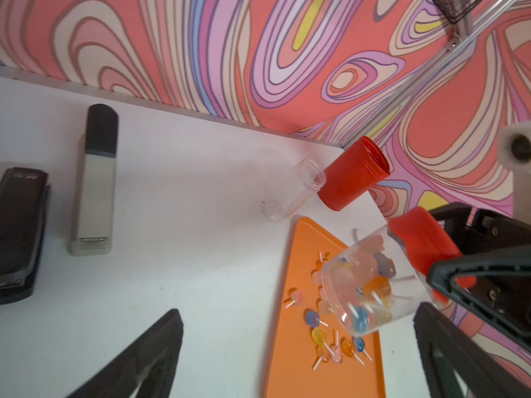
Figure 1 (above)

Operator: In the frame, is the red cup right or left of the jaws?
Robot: right
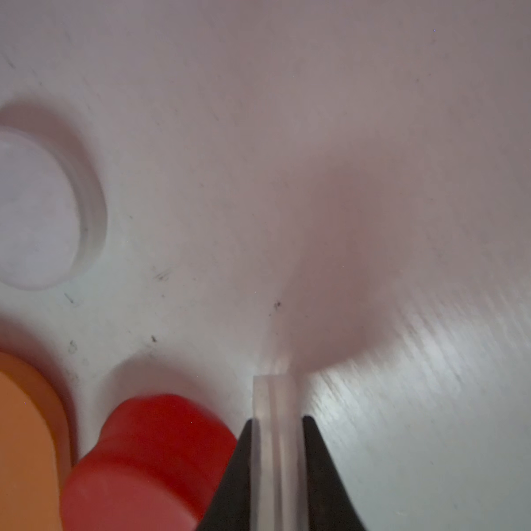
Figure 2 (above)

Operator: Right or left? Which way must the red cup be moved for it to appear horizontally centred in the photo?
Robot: right
